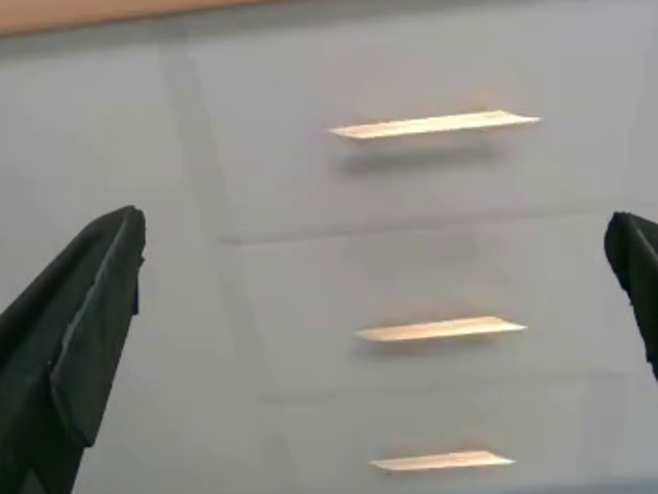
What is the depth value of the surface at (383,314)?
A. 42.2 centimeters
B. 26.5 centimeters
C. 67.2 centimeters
C

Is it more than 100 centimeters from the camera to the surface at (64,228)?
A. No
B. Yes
A

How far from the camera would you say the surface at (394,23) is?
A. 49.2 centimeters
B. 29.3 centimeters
A

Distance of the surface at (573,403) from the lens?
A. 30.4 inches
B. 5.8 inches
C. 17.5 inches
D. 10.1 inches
A

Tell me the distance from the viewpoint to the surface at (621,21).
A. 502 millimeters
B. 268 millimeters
A

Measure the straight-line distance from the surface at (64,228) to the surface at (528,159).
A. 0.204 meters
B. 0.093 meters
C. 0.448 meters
C

